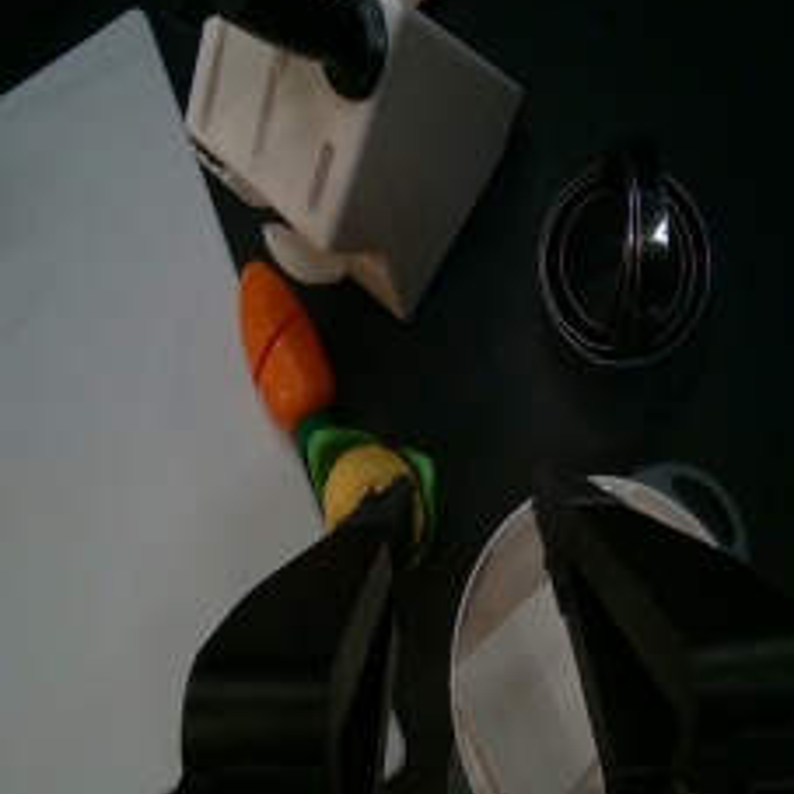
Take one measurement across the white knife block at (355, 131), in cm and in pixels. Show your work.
Physical size ≈ 13.3 cm
Endpoints: (203, 37), (474, 204)
Size in pixels = √((474 - 203)² + (204 - 37)²) = 318 px
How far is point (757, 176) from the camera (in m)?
0.284
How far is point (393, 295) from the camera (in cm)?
26.5
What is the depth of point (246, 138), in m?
0.195
